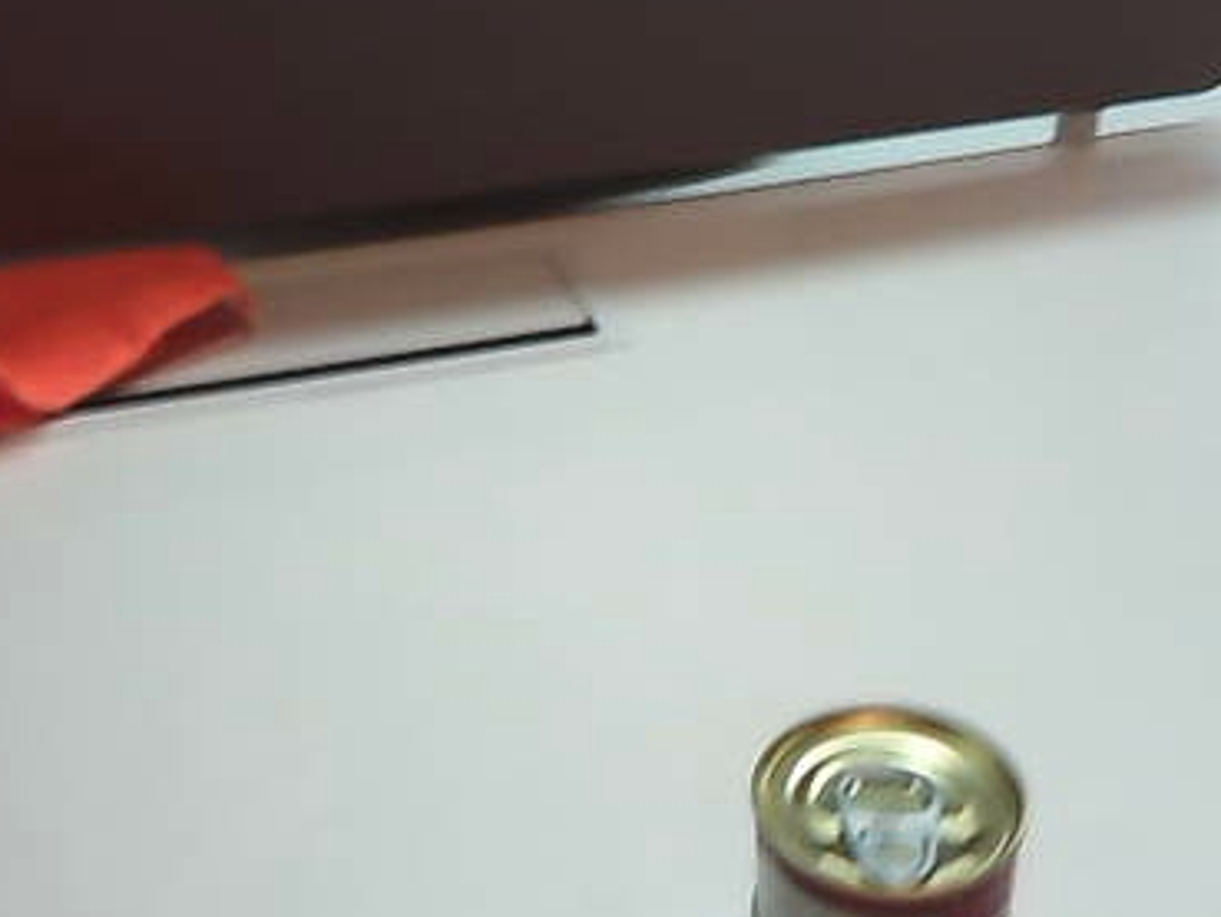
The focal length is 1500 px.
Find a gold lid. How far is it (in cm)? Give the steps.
Pixel: (881, 802)
Opposite edges: (756, 802), (1020, 802)
Size in pixels = 1020 - 756 = 264 px
Physical size ≈ 5.3 cm
Depth = focal length × physical size / size in pixels = 1500 × 5.3 / 264 = 30.1 cm
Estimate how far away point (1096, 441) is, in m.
0.570
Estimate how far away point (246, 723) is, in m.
0.448
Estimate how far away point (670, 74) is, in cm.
75.4
